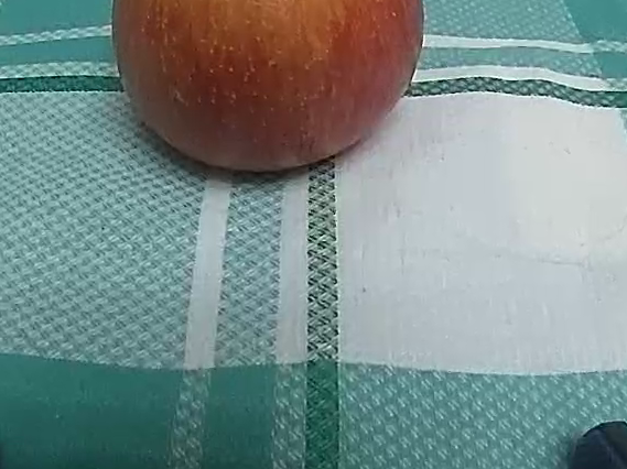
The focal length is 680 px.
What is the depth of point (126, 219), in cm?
14.2
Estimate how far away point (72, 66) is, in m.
0.176
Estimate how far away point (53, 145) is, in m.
0.158
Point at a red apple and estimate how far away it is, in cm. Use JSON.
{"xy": [269, 17], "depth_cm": 11.7}
